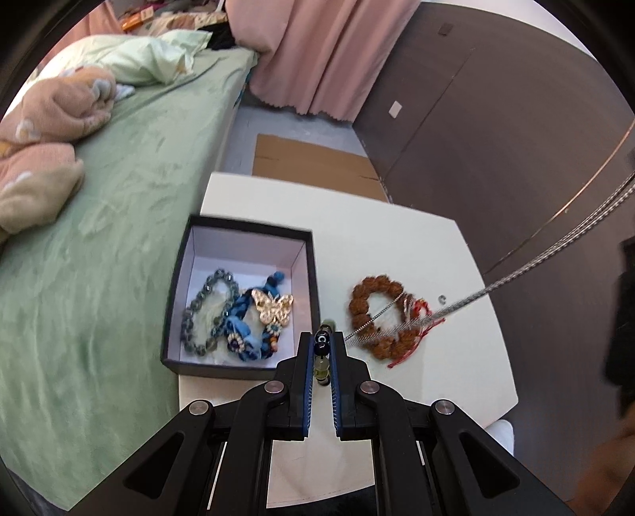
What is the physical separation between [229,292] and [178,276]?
5.9 centimetres

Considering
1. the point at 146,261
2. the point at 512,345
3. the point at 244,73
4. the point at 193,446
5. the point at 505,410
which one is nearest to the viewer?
the point at 193,446

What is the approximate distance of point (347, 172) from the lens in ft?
3.920

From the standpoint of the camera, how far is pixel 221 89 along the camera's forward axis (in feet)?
1.469

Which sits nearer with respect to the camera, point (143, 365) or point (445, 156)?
point (143, 365)

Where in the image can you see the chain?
(499,283)

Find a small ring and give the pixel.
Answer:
[441,298]

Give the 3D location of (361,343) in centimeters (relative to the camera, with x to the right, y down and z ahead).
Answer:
(4.1, 6.6, 23.1)

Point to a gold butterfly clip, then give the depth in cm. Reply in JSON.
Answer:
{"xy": [274, 308], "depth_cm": 21.1}

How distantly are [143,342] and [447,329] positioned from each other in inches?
13.33

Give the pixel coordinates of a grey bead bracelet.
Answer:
[208,314]

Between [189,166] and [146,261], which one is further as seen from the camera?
[189,166]

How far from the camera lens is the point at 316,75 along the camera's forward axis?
1094 millimetres

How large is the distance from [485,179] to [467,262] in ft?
1.703

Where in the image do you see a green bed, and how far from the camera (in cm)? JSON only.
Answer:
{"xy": [119, 199], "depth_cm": 21.1}

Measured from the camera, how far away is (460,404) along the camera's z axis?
23.0 centimetres

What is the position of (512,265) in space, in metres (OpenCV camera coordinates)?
(0.589, -0.032, 0.573)

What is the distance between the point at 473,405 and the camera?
233mm

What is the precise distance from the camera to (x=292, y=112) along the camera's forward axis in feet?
4.653

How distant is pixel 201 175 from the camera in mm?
291

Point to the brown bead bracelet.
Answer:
(377, 314)

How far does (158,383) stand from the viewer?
0.496 ft

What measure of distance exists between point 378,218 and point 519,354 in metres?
0.625
